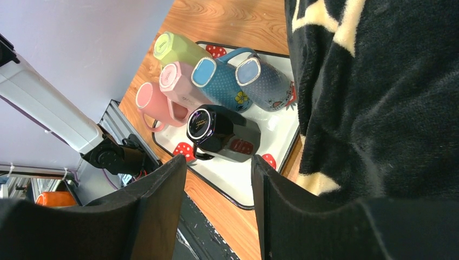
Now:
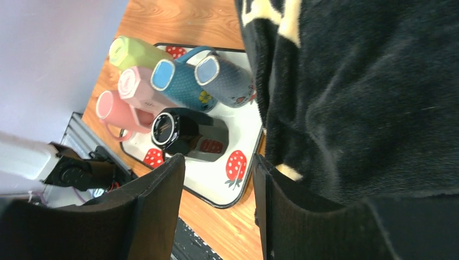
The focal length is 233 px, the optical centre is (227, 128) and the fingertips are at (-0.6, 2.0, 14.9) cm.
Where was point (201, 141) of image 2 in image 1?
[232, 140]
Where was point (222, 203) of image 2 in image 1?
[246, 205]
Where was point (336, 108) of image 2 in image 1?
[390, 121]
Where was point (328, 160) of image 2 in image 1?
[373, 173]
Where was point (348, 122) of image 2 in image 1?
[403, 137]
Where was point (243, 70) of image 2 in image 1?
[283, 75]
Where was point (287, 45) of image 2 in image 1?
[341, 53]
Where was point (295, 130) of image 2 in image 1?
[337, 139]
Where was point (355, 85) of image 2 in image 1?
[416, 100]
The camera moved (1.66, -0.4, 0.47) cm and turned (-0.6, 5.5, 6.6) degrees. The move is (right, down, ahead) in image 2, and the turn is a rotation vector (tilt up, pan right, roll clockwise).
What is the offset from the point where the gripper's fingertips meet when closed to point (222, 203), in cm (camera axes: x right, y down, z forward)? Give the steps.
Same point in image 1: (246, 205)
Lens distortion: small
With the camera's turn undone = (246, 205) rotated by (0.6, -5.5, -6.6) degrees = (232, 201)
Disparity in x = 232 − 222 = 10 px
Pixels from centre = 232 − 227 = 5 px
Depth = (focal length × move right − pixels from centre × move ahead) ÷ disparity = (233 × 1.66 − 5 × 0.47) ÷ 10 = (386.78 − 2.35) ÷ 10 = 384.43 ÷ 10 = 38.4 cm
Right of the camera = (x − centre x) × depth ÷ focal length = (222 − 227) × 38.4 ÷ 233 = -0.8 cm
Down from the camera = (y − centre y) × depth ÷ focal length = (203 − 128) × 38.4 ÷ 233 = 12.4 cm
From the fingertips = (right, down, depth) − fingertips = (-0.8, 12.4, 38.4) − (-0.6, 2.0, 14.9) = (-0.2, 10.4, 23.5) cm
Between the fingers? no
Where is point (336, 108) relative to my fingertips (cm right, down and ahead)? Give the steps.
Same point in image 1: (390, 121)
Lens distortion: small
With the camera's turn undone = (390, 121) rotated by (0.6, -5.5, -6.6) degrees = (357, 103)
Disparity in x = 357 − 336 = 21 px
Pixels from centre = 357 − 227 = 130 px
Depth = (focal length × move right − pixels from centre × move ahead) ÷ disparity = (233 × 1.66 − 130 × 0.47) ÷ 21 = (386.78 − 61.1) ÷ 21 = 325.68 ÷ 21 = 15.5 cm
Right of the camera = (x − centre x) × depth ÷ focal length = (336 − 227) × 15.5 ÷ 233 = 7.3 cm
Down from the camera = (y − centre y) × depth ÷ focal length = (108 − 128) × 15.5 ÷ 233 = -1.3 cm
From the fingertips = (right, down, depth) − fingertips = (7.3, -1.3, 15.5) − (-0.6, 2.0, 14.9) = (7.9, -3.3, 0.6) cm
Between the fingers? no
